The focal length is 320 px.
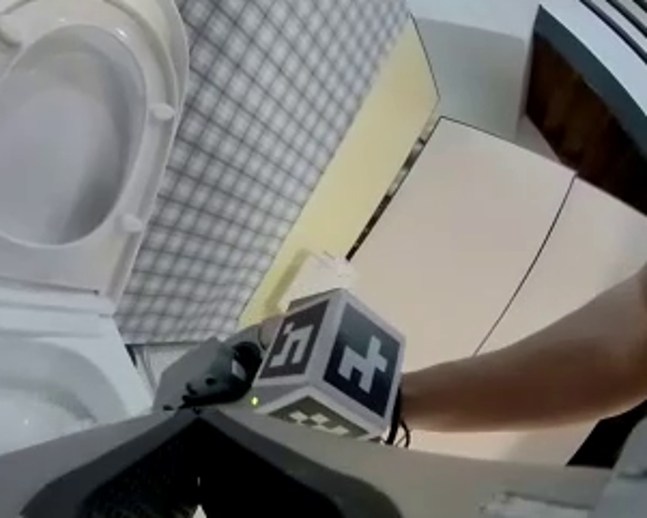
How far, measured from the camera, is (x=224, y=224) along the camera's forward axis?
3.383ft

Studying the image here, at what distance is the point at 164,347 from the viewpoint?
3.853ft

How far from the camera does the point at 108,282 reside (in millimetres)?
458

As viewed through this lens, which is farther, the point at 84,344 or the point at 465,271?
the point at 465,271

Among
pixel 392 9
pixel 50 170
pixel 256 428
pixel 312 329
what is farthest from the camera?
pixel 392 9

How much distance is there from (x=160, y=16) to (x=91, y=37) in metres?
0.122

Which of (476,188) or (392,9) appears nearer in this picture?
(392,9)

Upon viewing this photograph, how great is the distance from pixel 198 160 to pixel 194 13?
0.376 meters

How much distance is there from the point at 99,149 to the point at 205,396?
0.404 m

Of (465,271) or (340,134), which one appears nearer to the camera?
(340,134)

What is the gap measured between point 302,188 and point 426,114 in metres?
1.130

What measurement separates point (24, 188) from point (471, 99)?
277.1 cm

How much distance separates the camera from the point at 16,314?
301 millimetres

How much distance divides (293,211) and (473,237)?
113.3 cm

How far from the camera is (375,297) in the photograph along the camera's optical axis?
79.54 inches

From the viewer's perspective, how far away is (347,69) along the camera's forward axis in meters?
1.132

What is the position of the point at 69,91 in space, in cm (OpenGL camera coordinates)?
(-33.8, 24.5, -32.4)

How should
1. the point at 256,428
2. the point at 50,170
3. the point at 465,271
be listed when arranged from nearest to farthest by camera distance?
1. the point at 256,428
2. the point at 50,170
3. the point at 465,271

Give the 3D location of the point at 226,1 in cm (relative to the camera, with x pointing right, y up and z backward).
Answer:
(-17.8, 61.6, -62.3)

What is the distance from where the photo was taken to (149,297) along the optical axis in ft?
3.046

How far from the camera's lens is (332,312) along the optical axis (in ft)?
0.633

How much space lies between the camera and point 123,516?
2.23 inches

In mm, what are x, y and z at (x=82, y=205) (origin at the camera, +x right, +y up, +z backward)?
(-368, 84, -405)
